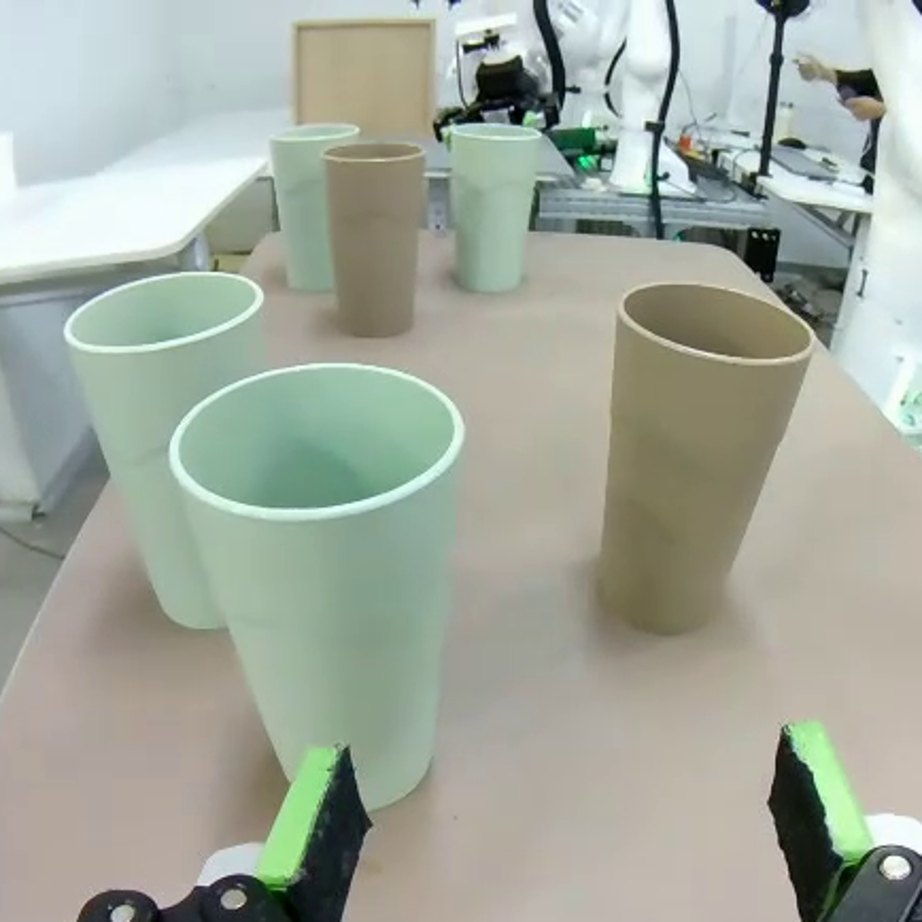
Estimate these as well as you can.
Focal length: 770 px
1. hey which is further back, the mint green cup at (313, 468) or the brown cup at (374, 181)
the brown cup
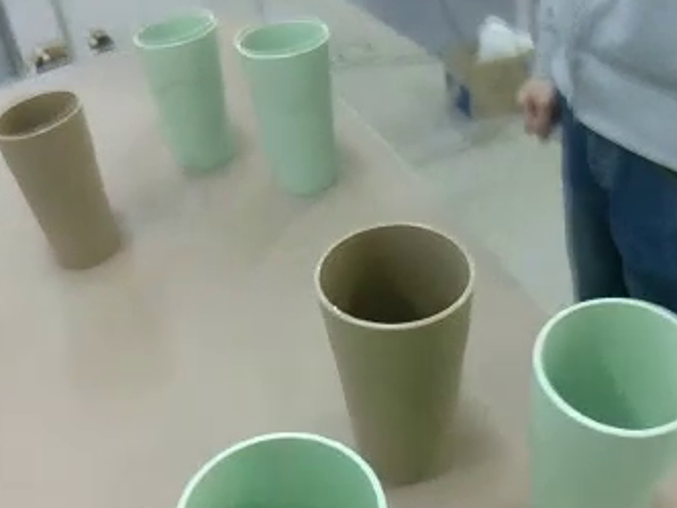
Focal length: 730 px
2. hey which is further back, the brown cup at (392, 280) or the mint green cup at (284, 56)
the mint green cup
